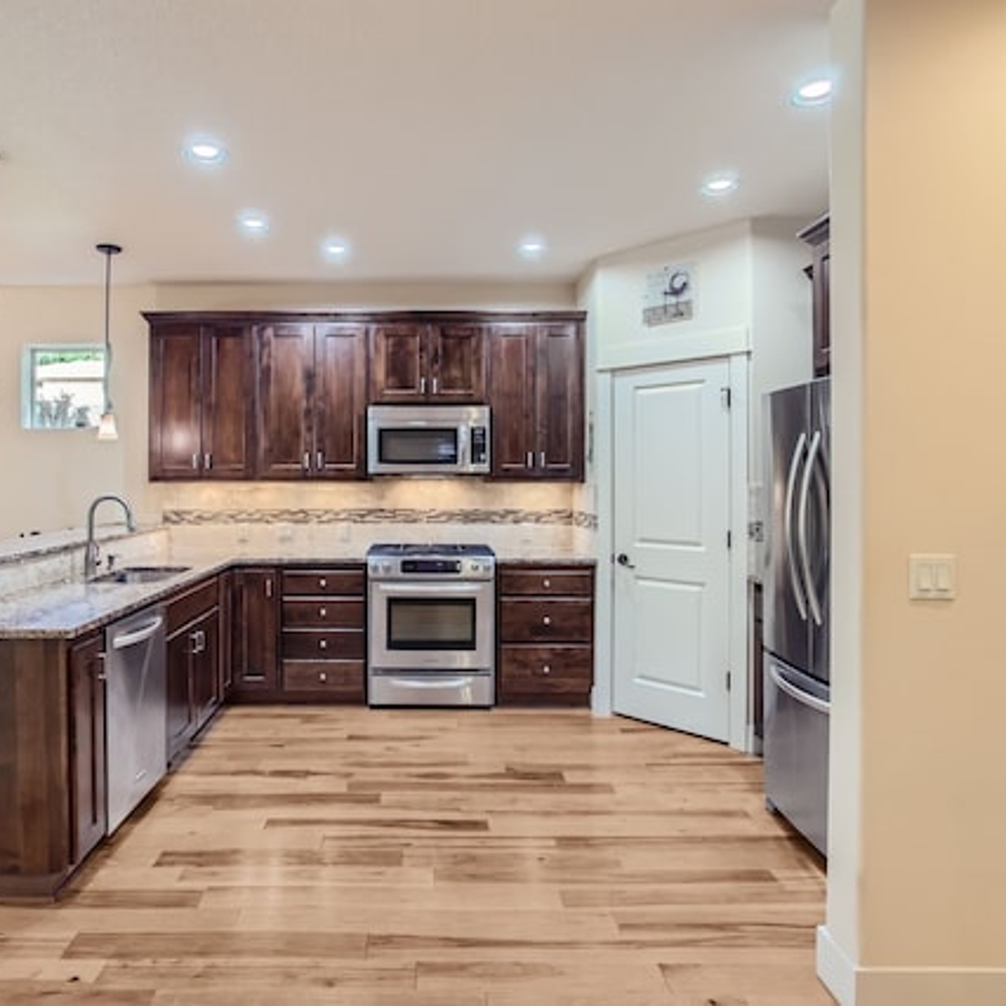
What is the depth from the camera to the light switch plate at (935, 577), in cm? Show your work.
Opposite edges: (908, 577), (956, 577)
True size across the view ≈ 12.7 cm
Size in the image = 956 - 908 = 48 px
Focal length ≈ 770 px
Distance from the camera = focal length * true size / size in the image = 770 * 12.7 / 48 = 203.7 cm
